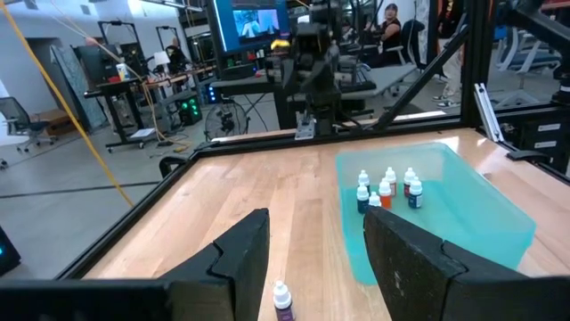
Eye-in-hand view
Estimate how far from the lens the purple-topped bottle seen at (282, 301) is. Approximately 0.3 meters.
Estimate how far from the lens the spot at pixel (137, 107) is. Approximately 4.2 meters.
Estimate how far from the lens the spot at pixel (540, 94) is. Approximately 2.9 meters.
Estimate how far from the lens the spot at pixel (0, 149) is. Approximately 4.6 meters.
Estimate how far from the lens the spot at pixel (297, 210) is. Approximately 0.5 meters.
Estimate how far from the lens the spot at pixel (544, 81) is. Approximately 3.2 meters.
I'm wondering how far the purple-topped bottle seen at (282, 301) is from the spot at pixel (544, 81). Around 4.3 meters.
